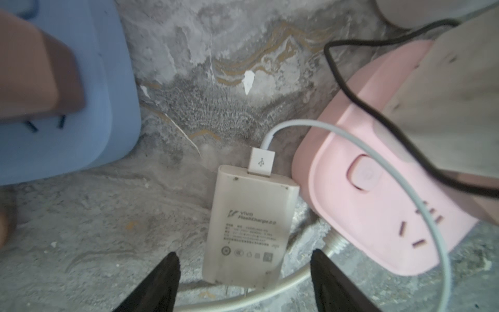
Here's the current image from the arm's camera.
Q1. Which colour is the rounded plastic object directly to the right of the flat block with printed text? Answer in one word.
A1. Pink

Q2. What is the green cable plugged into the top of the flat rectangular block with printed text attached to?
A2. The cable at the top of that block is white, not green, and it attaches through a small white connector.

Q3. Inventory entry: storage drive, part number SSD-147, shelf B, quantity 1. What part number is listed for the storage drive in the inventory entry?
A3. The part number listed is SSD-147.

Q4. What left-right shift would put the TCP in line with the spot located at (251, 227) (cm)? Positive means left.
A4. -0.4

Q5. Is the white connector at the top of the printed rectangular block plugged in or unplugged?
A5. Plugged in

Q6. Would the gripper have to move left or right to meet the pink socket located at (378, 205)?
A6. right

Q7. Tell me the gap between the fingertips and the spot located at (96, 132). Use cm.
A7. 9.1

